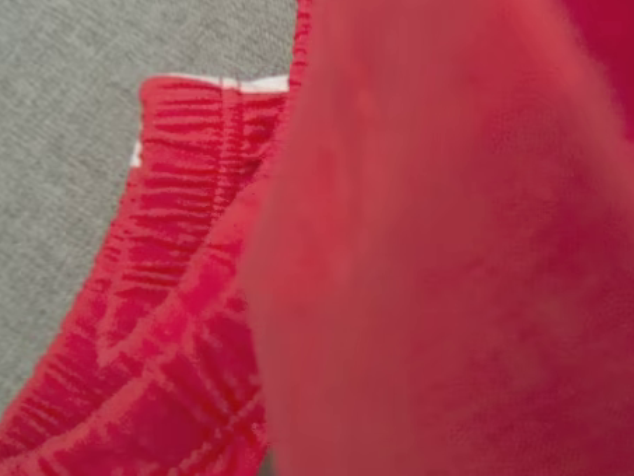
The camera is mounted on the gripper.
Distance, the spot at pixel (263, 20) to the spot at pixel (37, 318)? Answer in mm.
Roughly 77 millimetres
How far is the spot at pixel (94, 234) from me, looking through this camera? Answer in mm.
Roughly 140 millimetres
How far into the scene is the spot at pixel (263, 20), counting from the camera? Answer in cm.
Roughly 15.1 centimetres
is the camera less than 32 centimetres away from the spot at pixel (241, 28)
Yep
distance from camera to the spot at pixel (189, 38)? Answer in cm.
Roughly 15.0 centimetres
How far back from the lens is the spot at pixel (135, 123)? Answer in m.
Roughly 0.146 metres
